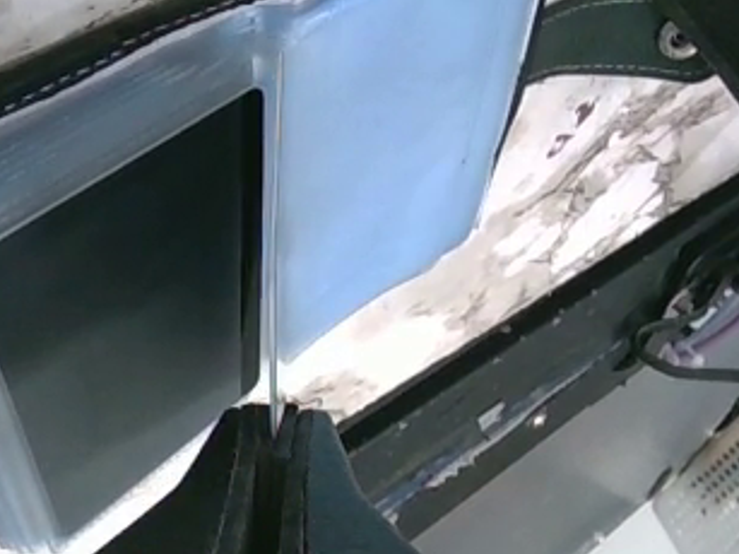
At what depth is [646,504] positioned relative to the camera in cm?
110.9

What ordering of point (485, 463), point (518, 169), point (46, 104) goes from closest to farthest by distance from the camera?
1. point (46, 104)
2. point (518, 169)
3. point (485, 463)

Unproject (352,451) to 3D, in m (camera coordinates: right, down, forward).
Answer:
(-0.006, 0.062, 0.332)

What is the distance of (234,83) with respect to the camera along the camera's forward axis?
14.7 cm

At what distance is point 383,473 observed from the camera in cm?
36.3

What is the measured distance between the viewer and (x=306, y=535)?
90mm

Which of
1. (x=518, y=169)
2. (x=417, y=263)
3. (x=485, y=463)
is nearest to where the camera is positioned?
(x=417, y=263)

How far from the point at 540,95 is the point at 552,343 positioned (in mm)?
179

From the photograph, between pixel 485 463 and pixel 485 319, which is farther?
pixel 485 463

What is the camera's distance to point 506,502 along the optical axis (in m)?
0.549

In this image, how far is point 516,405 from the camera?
42.8cm

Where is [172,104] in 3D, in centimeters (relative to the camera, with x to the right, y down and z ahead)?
(-2.9, -2.5, 14.0)

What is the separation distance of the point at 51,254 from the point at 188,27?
0.131 ft

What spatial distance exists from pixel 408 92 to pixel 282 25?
1.55 inches

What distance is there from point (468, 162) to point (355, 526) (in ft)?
0.445

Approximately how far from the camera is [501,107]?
8.34 inches

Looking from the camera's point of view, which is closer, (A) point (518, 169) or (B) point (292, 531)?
(B) point (292, 531)

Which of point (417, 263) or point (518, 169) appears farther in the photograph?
point (518, 169)

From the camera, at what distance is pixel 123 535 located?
0.297 ft

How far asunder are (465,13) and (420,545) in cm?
34.3

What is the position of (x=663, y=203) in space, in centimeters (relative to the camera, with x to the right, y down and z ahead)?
(11.8, -2.9, 38.6)

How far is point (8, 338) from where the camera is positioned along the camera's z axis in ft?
0.458
